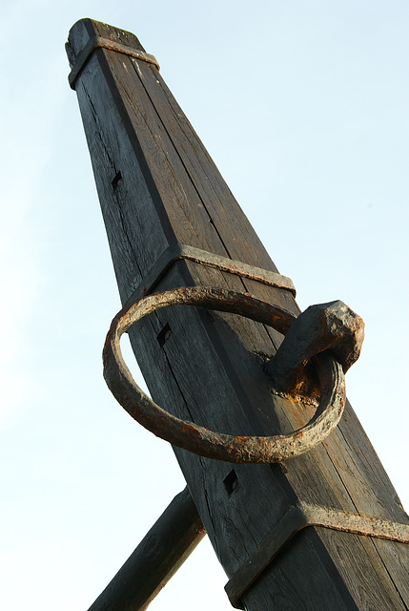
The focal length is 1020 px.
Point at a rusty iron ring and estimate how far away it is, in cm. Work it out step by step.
Position in the image: (196, 431)
Endpoints: (107, 340), (334, 426)
Span in pixels = sqrt((334 - 107)^2 + (426 - 340)^2) = 243 px
Physical span: about 56.6 cm
Depth = focal length * physical span / span in pixels = 1020 * 56.6 / 243 = 237.6 cm
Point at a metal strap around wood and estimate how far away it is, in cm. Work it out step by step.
Position in the image: (208, 262)
Endpoints: (153, 267), (292, 281)
Span in pixels = sqrt((292 - 153)^2 + (281 - 267)^2) = 140 px
Physical span: about 38.3 cm
Depth = focal length * physical span / span in pixels = 1020 * 38.3 / 140 = 279.0 cm
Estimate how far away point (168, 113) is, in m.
3.328
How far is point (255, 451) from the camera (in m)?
2.293
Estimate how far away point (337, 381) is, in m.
2.489
